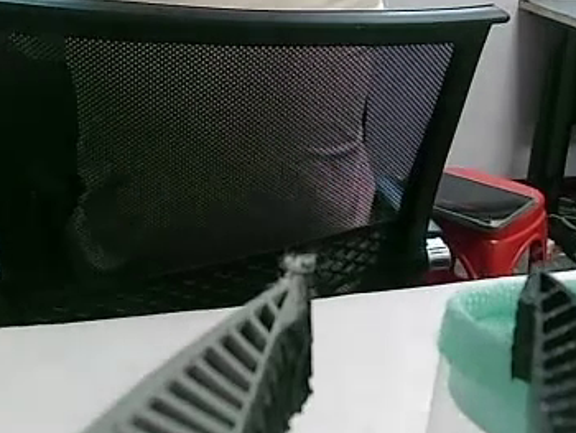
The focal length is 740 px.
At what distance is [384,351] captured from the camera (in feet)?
1.344

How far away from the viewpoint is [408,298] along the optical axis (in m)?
0.451

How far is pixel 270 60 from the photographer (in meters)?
0.642

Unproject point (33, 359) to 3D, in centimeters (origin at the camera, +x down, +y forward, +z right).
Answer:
(7.3, 40.8, -13.0)

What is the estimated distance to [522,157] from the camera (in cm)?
224.8

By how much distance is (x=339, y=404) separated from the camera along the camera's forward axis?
0.376 m

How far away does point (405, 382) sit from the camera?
389 millimetres

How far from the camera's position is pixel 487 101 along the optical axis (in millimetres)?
2178

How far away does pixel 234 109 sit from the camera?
0.665 meters

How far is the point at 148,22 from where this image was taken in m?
0.612

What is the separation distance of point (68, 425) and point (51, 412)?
1.3 cm

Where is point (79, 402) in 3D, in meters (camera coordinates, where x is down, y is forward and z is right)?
(0.089, 0.381, -0.100)

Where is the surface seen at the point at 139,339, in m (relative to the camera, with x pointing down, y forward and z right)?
(0.066, 0.422, -0.080)
